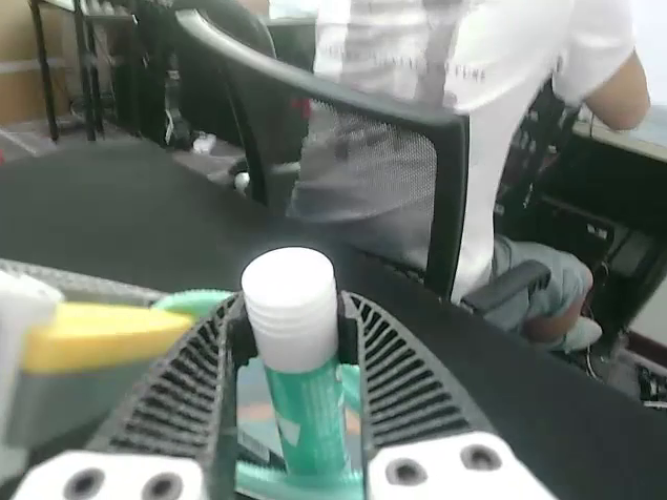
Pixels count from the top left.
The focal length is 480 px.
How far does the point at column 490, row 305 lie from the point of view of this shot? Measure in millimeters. approx. 808 millimeters
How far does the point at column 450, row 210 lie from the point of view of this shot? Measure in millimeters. approx. 614 millimeters
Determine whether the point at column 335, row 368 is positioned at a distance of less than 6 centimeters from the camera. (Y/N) N
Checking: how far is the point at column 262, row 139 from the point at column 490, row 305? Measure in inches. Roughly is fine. approx. 19 inches
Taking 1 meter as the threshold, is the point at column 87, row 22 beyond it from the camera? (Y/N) Y
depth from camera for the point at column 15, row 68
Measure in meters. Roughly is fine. approx. 2.31 meters
